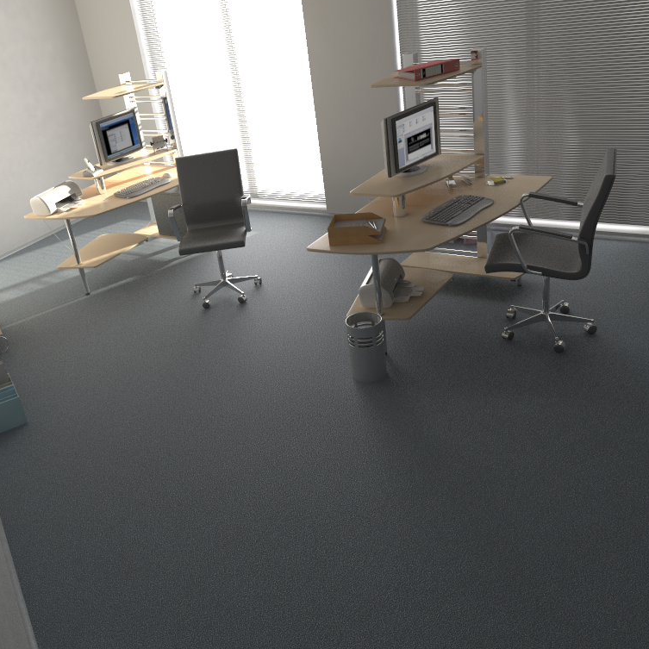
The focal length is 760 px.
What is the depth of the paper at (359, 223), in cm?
455.7
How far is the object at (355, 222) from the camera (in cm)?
455.0
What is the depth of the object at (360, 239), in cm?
457.5
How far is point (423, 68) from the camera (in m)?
4.818
